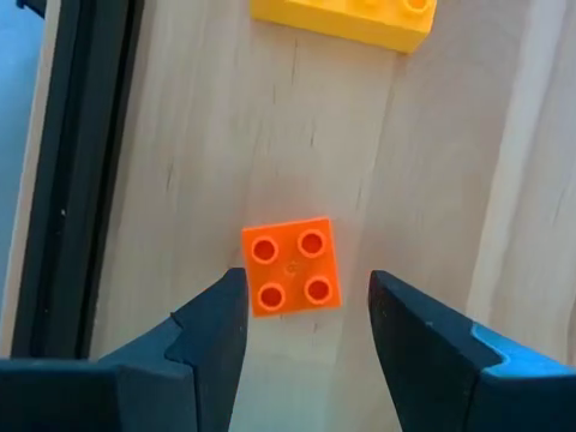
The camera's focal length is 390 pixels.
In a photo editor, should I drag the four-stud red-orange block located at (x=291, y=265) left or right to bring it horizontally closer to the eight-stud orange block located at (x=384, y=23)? Right.
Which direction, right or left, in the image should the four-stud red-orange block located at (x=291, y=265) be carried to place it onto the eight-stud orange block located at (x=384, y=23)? Right.
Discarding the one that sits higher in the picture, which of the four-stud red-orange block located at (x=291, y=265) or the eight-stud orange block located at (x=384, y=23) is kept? The four-stud red-orange block.
